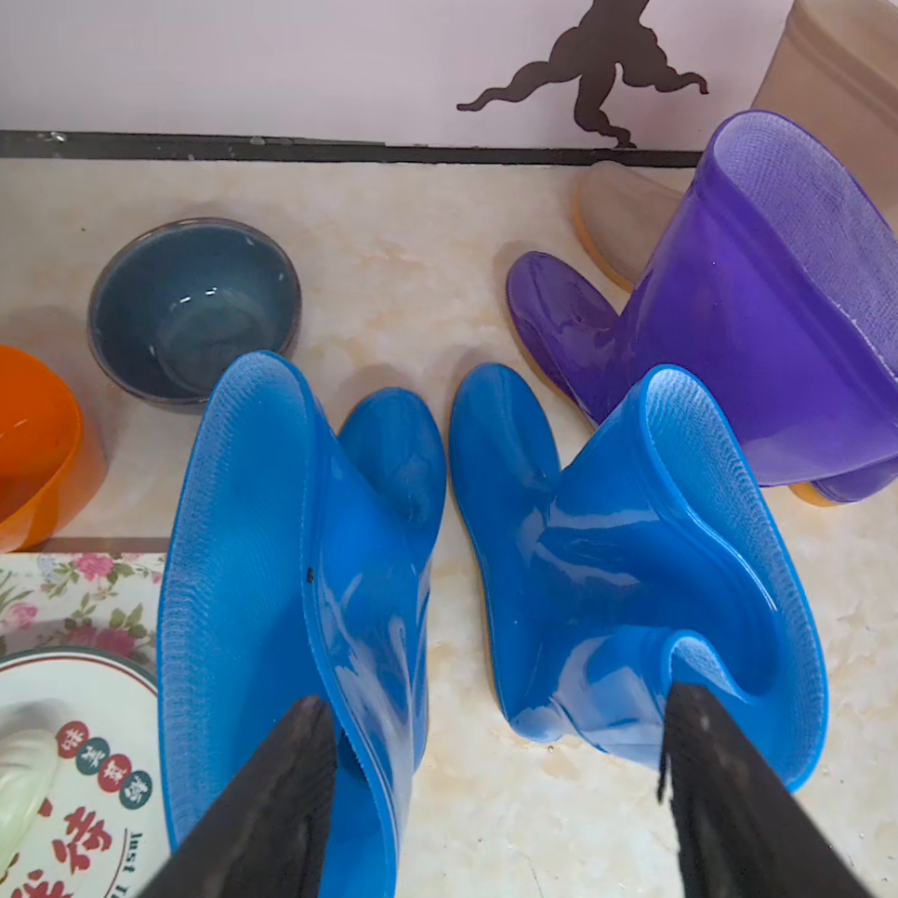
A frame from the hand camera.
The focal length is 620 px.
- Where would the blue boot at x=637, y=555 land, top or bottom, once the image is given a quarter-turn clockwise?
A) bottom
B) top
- A
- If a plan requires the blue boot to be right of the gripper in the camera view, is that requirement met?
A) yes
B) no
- A
